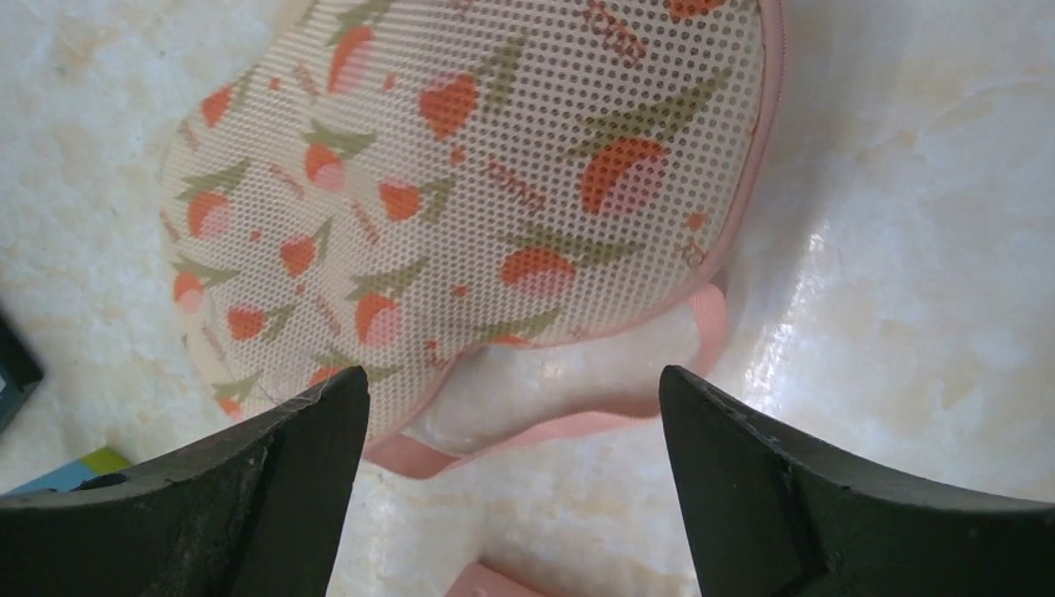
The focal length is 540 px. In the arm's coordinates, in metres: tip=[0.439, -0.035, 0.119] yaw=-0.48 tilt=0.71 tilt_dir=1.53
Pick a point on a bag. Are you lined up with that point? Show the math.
Bag: at (459, 183)
Where the gripper would land if it went straight down: (569, 323)
Gap right in the picture ~ -0.036 m
Gap up in the picture ~ 0.051 m
Picture right, in the arm's axes = (cos(yaw), sin(yaw)) = (cos(-0.48), sin(-0.48)) = (0.887, -0.462)
Picture up, in the arm's axes = (-sin(yaw), cos(yaw)) = (0.462, 0.887)
Move = gap right * picture right + gap up * picture up = -0.036 * (0.887, -0.462) + 0.051 * (0.462, 0.887) = (-0.008, 0.062) m
New position = tip + move = (0.439, -0.035) + (-0.008, 0.062) = (0.431, 0.027) m
Distance to move = sqrt((-0.008)**2 + 0.062**2) = 0.063 m
Lined up (within 0.02 m)? 0.063 >= 0.02, so no
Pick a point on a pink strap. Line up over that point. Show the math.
Pink strap: at (401, 454)
Where the gripper would land if it went straight down: (569, 323)
Gap right in the picture ~ -0.101 m
Gap up in the picture ~ -0.093 m
Picture right, in the arm's axes = (cos(yaw), sin(yaw)) = (cos(-0.48), sin(-0.48)) = (0.887, -0.462)
Picture up, in the arm's axes = (-sin(yaw), cos(yaw)) = (0.462, 0.887)
Move = gap right * picture right + gap up * picture up = -0.101 * (0.887, -0.462) + (-0.093) * (0.462, 0.887) = (-0.133, -0.036) m
New position = tip + move = (0.439, -0.035) + (-0.133, -0.036) = (0.306, -0.071) m
Distance to move = sqrt((-0.133)**2 + (-0.036)**2) = 0.138 m
Lined up before moving (within 0.02 m)? 0.138 >= 0.02, so no
